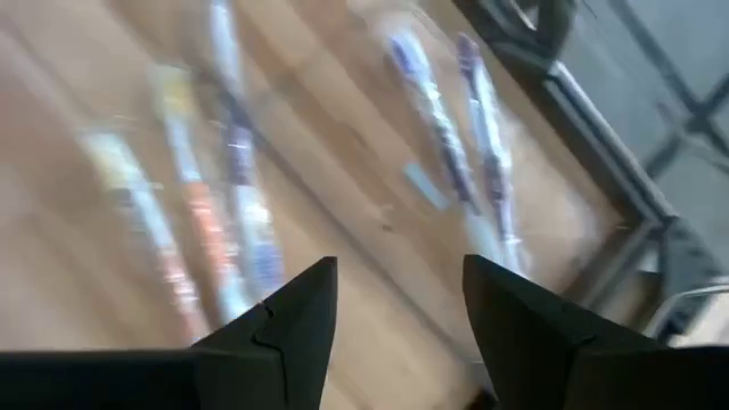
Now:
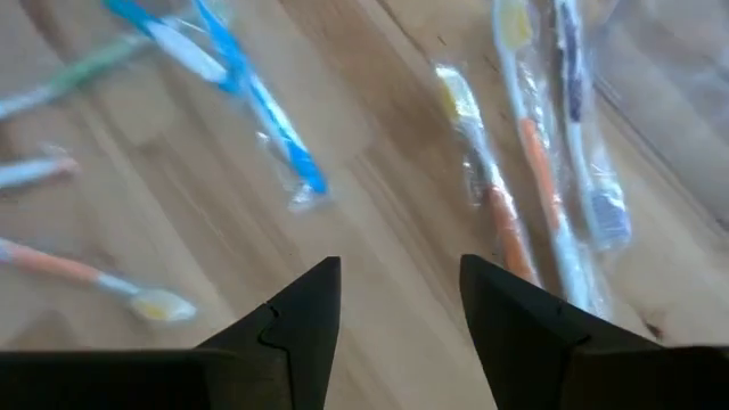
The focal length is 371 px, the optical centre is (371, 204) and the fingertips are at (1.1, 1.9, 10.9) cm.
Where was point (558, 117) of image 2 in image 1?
[223, 181]
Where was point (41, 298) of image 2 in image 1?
out of view
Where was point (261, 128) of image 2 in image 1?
out of view
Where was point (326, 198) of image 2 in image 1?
out of view
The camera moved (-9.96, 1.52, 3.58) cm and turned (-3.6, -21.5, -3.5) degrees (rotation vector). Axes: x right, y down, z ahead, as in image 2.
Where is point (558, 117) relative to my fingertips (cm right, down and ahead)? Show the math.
In image 1: (223, 181)
Lens distortion: small
Without the rotation = (223, 181) rotated by (3.6, 21.5, 3.5) degrees = (371, 155)
Disparity in x = 371 - 558 = -187 px
Pixels from centre = 371 - 371 = 0 px
Depth = (focal length · move right - pixels from centre · move ahead) / disparity = (371 · (-9.96) - 0 · 3.58) / (-187) = (-3695.16 - 0) / (-187) = -3695.16 / (-187) = 19.8 cm
Right of the camera = (x - centre x) · depth / focal length = (558 - 371) · 19.8 / 371 = 10.0 cm
Down from the camera = (y - centre y) · depth / focal length = (117 - 204) · 19.8 / 371 = -4.6 cm
From the fingertips = (right, down, depth) - fingertips = (10.0, -4.6, 19.8) - (1.1, 1.9, 10.9) = (8.9, -6.5, 8.9) cm
Between the fingers? no
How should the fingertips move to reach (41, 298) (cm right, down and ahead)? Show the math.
In image 1: out of view, so can't triangulate
Estimated depth ≈ 23.1 cm
Right of the camera ≈ -20.9 cm
Down from the camera ≈ 5.9 cm
From the fingertips = (right, down, depth) - fingertips = (-20.9, 5.9, 23.1) - (1.1, 1.9, 10.9) = (-22.0, 4.0, 12.2) cm
Between the fingers? no
